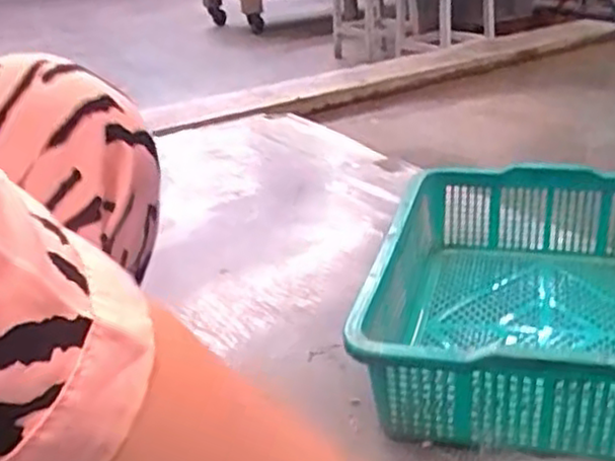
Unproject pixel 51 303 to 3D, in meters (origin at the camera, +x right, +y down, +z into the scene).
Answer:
(-0.063, 0.018, 0.182)

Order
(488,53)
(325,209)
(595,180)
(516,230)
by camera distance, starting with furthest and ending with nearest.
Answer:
(488,53) → (325,209) → (516,230) → (595,180)

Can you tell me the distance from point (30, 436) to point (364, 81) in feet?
7.608

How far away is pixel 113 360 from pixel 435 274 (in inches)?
33.11

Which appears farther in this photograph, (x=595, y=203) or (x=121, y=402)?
(x=595, y=203)

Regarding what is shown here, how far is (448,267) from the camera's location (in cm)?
103.1

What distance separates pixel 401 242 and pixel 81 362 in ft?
2.352

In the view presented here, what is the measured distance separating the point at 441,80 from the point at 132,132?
2.227m

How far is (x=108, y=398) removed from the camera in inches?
7.58

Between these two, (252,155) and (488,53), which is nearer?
(252,155)

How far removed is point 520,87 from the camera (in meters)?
2.399

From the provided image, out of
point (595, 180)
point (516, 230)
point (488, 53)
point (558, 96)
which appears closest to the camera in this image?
point (595, 180)

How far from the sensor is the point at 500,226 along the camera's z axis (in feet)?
3.557

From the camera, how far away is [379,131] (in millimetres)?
2271

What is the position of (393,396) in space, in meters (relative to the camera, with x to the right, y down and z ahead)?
(0.081, 0.155, 0.656)

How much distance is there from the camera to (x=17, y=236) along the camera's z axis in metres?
0.181

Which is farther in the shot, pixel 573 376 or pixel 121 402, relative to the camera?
pixel 573 376

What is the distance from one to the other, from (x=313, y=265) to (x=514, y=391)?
496mm

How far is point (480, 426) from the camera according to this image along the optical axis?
0.649 meters

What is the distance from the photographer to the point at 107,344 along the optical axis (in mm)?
192

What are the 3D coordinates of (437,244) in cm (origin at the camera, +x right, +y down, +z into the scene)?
(19.7, 2.1, 107.8)

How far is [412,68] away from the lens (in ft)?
8.369

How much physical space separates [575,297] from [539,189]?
0.587 ft
